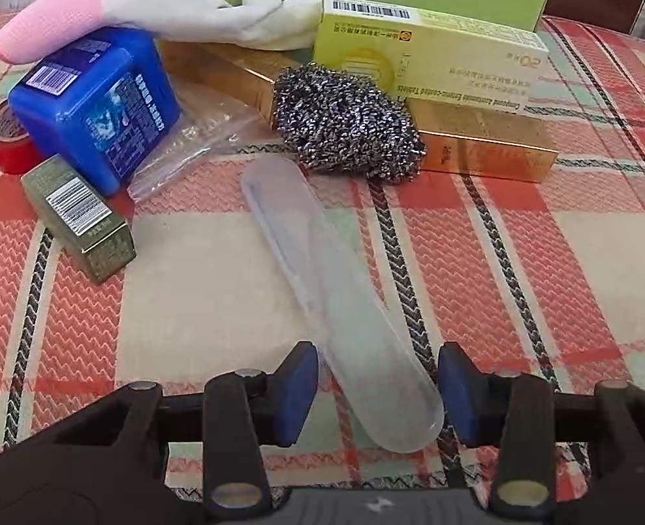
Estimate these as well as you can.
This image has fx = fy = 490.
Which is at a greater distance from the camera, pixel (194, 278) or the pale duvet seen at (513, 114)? Not in frame
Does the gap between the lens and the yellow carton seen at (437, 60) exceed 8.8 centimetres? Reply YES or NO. YES
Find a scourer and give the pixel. (348, 132)
